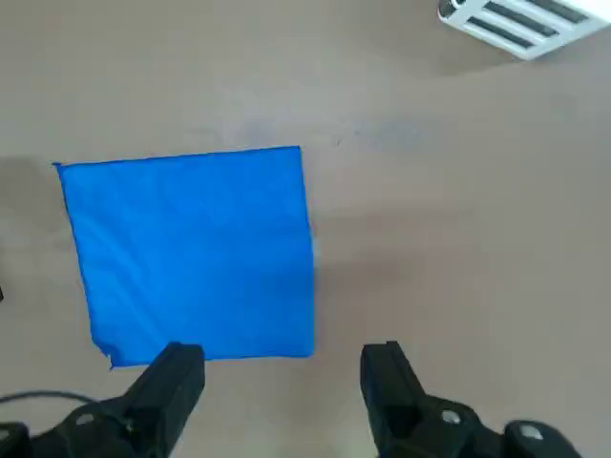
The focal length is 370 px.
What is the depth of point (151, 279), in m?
0.610
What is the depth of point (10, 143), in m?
0.571
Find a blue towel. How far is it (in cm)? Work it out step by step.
Pixel: (194, 243)
Edges: (80, 268), (312, 250)
Apparent span = sqrt((312 - 80)^2 + (268 - 250)^2) = 233 px
Real span ≈ 38.3 cm
Distance = focal length * real span / apparent span = 370 * 38.3 / 233 = 60.8 cm
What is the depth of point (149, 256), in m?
0.603
